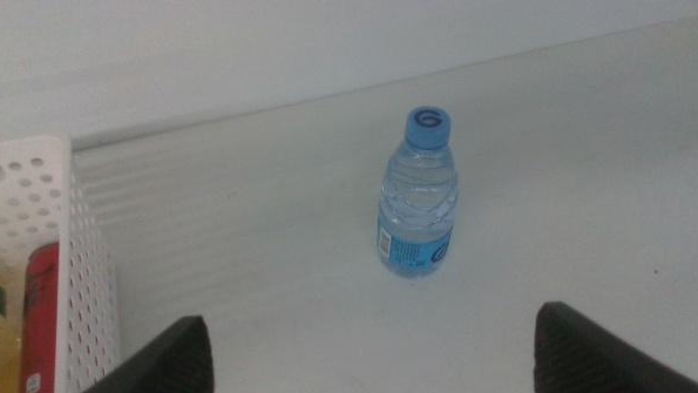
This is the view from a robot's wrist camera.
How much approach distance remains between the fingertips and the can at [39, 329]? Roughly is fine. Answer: 9 inches
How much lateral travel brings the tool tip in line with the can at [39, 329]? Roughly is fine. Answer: 9 inches left
